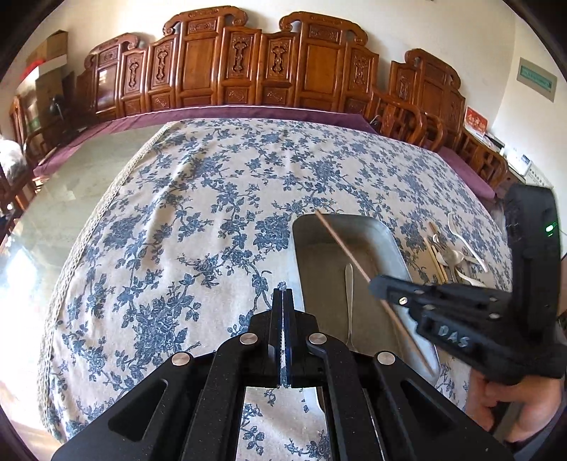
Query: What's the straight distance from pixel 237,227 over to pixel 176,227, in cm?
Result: 8.8 cm.
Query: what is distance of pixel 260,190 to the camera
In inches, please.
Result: 13.8 in.
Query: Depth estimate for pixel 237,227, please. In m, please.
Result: 0.292 m.
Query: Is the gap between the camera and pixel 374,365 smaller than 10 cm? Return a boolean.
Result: True
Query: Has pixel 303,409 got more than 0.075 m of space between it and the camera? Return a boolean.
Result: True
